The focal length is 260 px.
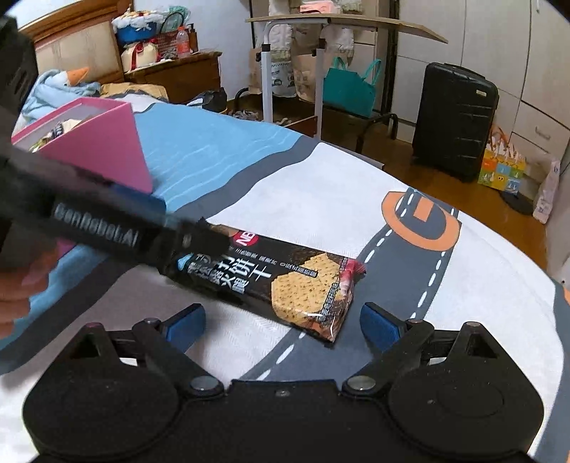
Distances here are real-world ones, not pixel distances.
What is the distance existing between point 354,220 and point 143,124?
49.7cm

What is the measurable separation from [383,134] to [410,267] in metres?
1.506

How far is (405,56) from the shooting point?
1.027 metres

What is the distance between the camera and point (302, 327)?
5.77 inches

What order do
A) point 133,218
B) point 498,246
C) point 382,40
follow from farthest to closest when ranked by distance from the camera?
point 382,40
point 498,246
point 133,218

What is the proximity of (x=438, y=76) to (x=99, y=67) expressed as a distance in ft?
5.208

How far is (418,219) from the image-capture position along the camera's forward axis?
0.225 metres

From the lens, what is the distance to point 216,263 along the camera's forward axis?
16.4 centimetres

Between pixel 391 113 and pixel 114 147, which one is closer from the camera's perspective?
pixel 114 147

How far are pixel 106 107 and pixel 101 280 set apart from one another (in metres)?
0.233

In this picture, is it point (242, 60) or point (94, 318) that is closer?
point (94, 318)

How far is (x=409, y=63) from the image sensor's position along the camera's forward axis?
1045 mm

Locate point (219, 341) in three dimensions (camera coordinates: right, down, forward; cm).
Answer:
(-3.7, 5.7, 14.8)

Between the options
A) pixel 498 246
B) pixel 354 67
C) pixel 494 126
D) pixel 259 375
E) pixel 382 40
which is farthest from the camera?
pixel 354 67

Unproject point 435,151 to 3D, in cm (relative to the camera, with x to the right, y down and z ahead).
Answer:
(76.7, -47.4, 110.6)

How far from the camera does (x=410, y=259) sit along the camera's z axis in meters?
0.193

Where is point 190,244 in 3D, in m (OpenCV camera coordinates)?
(-0.046, -0.001, 0.128)

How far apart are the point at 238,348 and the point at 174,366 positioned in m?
0.088

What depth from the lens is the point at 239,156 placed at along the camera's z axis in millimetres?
322

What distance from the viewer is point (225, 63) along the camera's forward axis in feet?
4.744

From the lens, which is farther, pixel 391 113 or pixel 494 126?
pixel 391 113

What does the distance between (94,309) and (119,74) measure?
1354 millimetres

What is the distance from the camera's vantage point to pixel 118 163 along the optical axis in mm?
211
